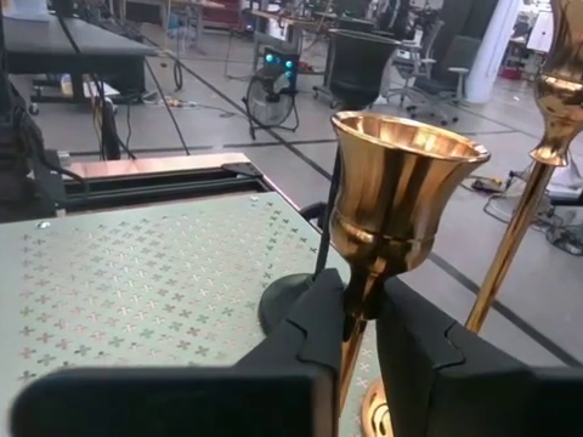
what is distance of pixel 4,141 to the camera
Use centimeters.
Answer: 51.8 centimeters
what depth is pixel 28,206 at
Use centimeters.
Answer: 57.4 centimeters
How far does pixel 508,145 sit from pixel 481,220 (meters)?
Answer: 2.361 meters
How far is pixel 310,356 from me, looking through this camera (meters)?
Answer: 0.062 meters
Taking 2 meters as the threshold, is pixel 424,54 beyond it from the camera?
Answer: yes
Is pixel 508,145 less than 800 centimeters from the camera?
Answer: yes
